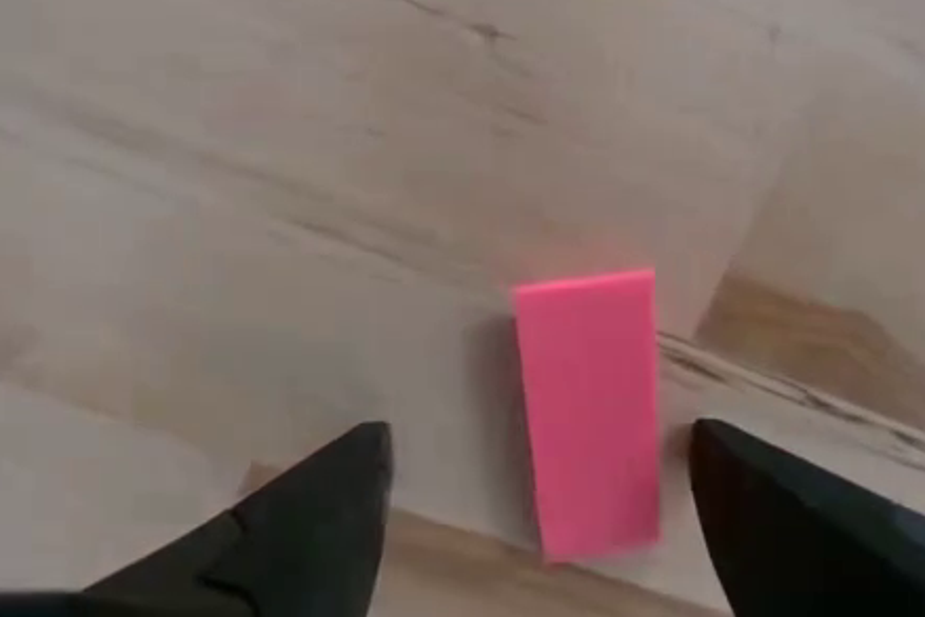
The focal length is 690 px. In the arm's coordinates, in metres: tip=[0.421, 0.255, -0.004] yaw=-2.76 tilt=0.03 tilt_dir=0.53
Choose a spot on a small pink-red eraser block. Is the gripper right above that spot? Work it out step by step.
Small pink-red eraser block: at (584, 319)
Going straight down, the gripper lands at: (548, 451)
Offset right in the picture ≈ 0.003 m
Offset up in the picture ≈ 0.025 m
Picture right, in the arm's axes = (cos(yaw), sin(yaw)) = (cos(-2.76), sin(-2.76)) = (-0.928, -0.372)
Picture up, in the arm's axes = (-sin(yaw), cos(yaw)) = (0.372, -0.928)
Move = offset right × picture right + offset up × picture up = 0.003 × (-0.928, -0.372) + 0.025 × (0.372, -0.928) = (0.007, -0.024) m
New position = tip + move = (0.421, 0.255) + (0.007, -0.024) = (0.428, 0.231) m
Length of the move = √(0.007² + (-0.024)²) = 0.025 m
Lined up (within 0.02 m)? 0.025 ≥ 0.02, so no
